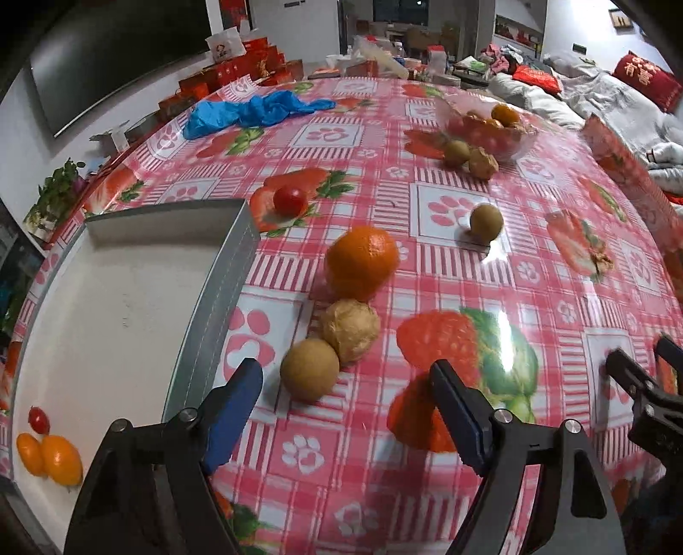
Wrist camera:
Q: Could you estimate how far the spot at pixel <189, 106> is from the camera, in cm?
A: 114 cm.
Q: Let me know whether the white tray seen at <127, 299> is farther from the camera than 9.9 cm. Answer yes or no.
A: Yes.
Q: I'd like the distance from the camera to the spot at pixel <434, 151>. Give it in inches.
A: Looks like 9 in.
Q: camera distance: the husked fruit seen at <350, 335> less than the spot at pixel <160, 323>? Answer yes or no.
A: Yes.
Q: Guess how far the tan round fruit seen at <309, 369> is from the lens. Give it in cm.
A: Looks like 10 cm.
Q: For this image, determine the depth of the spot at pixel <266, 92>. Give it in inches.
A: Estimated at 16 in.
